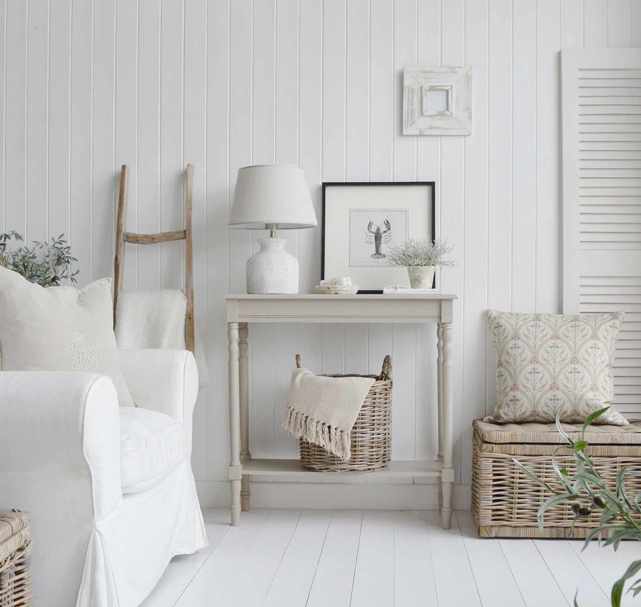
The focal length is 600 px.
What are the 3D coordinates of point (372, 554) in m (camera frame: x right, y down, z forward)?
(0.18, 0.84, 2.01)

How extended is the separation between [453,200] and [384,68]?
634 mm

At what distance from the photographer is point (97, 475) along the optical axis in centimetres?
136

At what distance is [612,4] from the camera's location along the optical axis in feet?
8.23

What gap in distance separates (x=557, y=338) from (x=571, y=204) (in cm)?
58

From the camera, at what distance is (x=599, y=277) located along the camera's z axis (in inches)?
98.9

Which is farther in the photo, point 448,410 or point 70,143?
point 70,143

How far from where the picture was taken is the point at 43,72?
264cm

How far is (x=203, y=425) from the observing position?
2602 millimetres

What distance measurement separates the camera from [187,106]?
2.60 metres

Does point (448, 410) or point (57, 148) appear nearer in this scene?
point (448, 410)

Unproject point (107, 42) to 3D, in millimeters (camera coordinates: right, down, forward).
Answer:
(-925, -1133, 2607)

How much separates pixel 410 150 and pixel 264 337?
39.9 inches

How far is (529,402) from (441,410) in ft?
1.10

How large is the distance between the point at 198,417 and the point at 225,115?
1309mm

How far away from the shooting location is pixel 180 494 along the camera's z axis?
1894mm

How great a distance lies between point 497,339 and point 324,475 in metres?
0.89

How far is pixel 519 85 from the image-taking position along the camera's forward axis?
2527mm

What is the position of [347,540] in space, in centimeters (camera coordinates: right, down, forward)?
(10, 85, 214)

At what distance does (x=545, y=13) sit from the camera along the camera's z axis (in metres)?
2.53
